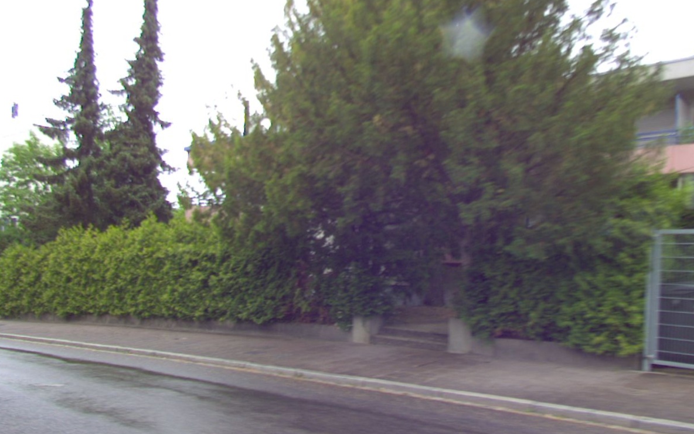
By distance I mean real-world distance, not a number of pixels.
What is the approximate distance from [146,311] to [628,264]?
1433cm

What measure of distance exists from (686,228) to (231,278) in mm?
10507

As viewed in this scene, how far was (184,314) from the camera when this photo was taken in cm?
1686

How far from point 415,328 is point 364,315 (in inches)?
45.1

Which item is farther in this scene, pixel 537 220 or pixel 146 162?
pixel 146 162

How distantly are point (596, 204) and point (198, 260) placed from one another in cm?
1121

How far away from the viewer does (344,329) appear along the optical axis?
12.9 m

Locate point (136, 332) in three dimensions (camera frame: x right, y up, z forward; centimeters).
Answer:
(-604, -326, 1699)

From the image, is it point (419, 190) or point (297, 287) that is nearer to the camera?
point (419, 190)

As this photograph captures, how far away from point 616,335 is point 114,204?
21347 mm

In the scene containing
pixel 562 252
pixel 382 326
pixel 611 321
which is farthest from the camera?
pixel 382 326

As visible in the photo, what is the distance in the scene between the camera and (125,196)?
24850 millimetres

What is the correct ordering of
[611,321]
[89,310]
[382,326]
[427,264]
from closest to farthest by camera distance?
[611,321] < [382,326] < [427,264] < [89,310]

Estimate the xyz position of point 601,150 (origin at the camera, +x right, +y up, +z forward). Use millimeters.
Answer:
(3596, 914, 8193)

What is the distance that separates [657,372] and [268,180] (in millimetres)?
7538

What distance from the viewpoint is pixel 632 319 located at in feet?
28.2

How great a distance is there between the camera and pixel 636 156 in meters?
7.85

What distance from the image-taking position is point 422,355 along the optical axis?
10.7m

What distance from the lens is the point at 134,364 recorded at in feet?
36.7

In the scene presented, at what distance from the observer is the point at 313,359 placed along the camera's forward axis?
10.7 metres

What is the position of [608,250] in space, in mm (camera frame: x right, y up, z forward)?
(3945, -493, 8601)

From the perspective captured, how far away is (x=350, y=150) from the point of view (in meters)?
9.34
